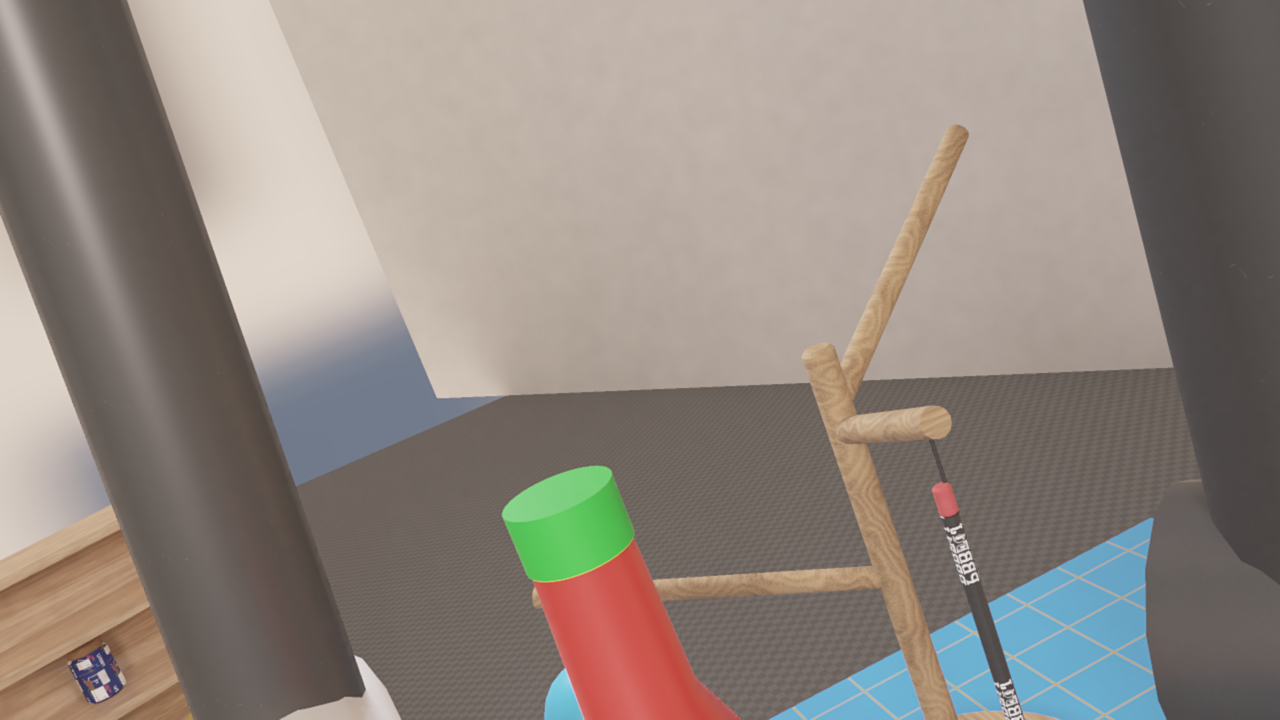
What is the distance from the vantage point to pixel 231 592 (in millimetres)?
386

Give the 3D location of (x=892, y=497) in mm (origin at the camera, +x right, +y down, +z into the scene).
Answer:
(580, 316, 2609)

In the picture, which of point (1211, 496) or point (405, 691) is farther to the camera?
point (405, 691)

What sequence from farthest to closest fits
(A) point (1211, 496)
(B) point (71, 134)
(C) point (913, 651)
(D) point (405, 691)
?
(D) point (405, 691) > (C) point (913, 651) > (B) point (71, 134) > (A) point (1211, 496)

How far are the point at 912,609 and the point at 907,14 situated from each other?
2587mm

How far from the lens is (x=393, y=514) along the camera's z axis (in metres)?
3.91

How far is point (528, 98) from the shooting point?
4057mm

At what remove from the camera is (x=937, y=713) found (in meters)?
0.53

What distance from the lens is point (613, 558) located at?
28.4 centimetres

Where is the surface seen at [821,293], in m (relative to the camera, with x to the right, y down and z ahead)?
(0.552, -0.202, 3.449)

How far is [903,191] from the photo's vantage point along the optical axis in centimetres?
308.2

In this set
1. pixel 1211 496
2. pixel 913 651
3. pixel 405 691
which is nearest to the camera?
pixel 1211 496

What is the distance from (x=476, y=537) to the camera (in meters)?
3.37

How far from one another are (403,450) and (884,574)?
4.37m

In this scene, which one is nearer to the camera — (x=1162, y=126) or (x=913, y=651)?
(x=1162, y=126)

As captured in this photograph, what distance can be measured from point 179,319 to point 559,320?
4130 millimetres

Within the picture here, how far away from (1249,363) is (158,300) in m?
0.32

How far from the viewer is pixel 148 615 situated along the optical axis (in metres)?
2.03

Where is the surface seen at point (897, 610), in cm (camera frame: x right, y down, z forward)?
(11.8, 11.5, 52.1)

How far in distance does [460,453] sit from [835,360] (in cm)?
396.3

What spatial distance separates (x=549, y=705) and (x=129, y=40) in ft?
1.20

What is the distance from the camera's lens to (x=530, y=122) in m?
4.11

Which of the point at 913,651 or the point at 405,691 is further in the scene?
the point at 405,691
